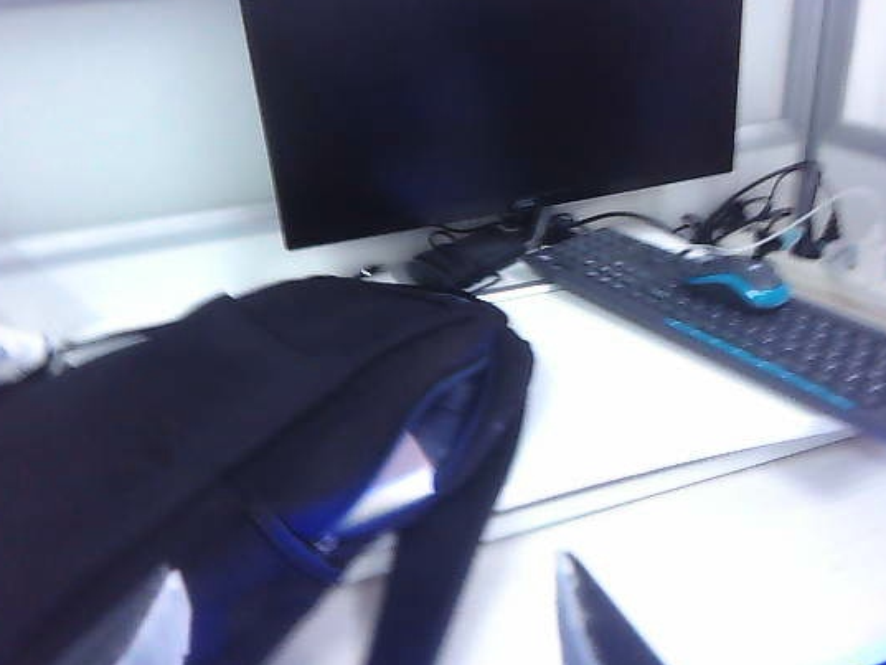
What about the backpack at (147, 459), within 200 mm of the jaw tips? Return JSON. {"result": false}
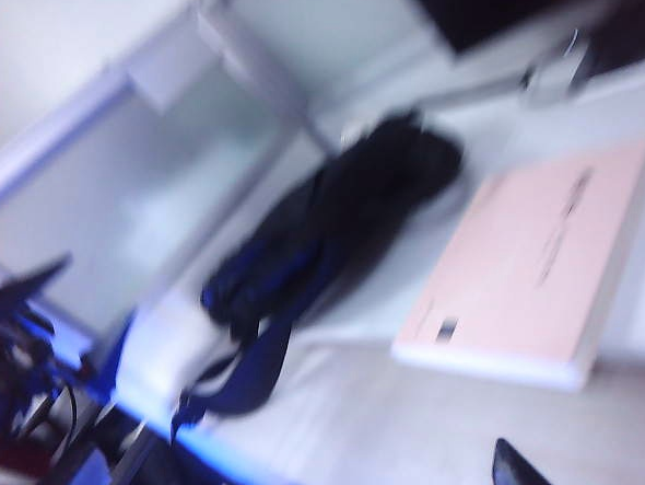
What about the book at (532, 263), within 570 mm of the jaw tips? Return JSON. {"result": true}
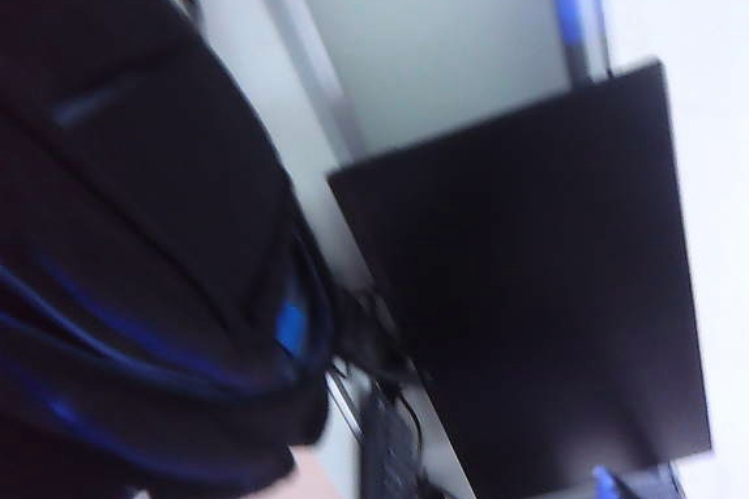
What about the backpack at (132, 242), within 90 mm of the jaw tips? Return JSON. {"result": false}
